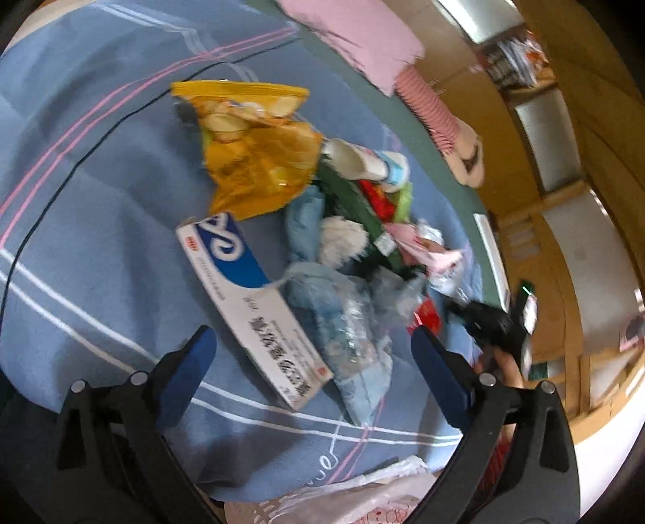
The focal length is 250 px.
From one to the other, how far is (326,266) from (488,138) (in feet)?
4.974

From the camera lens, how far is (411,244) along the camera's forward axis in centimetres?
21.3

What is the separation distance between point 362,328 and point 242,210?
0.128 meters

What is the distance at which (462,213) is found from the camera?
74.5 cm

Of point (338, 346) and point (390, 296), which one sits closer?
point (338, 346)

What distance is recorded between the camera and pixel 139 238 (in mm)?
127

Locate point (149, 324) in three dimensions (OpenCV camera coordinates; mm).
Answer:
(-94, 37, 117)

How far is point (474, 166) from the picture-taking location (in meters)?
0.890

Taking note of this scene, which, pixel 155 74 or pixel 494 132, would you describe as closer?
pixel 155 74

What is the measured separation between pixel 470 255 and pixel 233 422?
0.668m

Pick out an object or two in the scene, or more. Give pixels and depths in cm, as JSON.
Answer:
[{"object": "green bedspread", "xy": [440, 163], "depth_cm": 77.0}, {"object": "white-and-blue carton", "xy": [250, 306], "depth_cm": 14.2}, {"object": "glossy yellow snack bag", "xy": [250, 149], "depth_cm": 16.3}]

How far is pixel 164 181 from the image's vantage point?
0.488ft

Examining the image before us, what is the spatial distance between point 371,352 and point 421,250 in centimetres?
9.9

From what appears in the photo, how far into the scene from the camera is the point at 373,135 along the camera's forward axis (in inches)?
16.49

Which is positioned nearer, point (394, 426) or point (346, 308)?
point (346, 308)

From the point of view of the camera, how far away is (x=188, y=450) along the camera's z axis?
105 millimetres

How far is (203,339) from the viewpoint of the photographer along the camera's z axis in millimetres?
100

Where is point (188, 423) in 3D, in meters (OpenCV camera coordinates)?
(-0.075, 0.099, 0.112)
